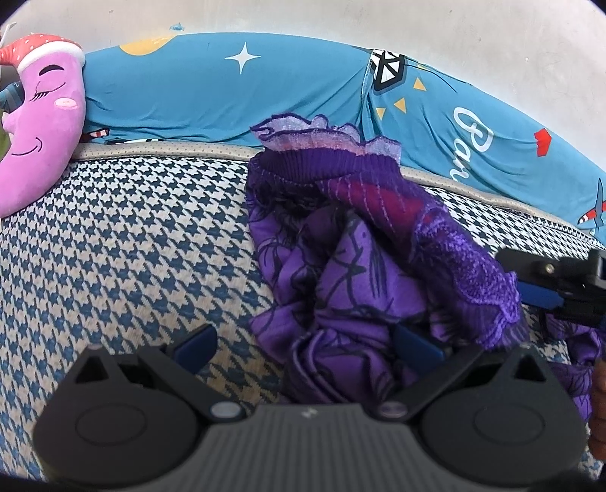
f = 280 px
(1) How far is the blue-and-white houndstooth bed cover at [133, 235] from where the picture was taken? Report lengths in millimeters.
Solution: 242mm, roughly.
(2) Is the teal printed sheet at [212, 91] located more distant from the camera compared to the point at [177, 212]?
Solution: yes
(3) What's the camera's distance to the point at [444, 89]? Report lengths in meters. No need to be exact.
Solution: I'd say 0.33m.
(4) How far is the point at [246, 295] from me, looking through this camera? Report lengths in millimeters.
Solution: Roughly 223mm from the viewpoint.
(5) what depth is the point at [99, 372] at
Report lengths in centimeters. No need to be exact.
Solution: That's 7cm.
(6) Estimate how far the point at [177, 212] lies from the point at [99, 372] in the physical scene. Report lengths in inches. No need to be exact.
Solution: Best guess: 9in.
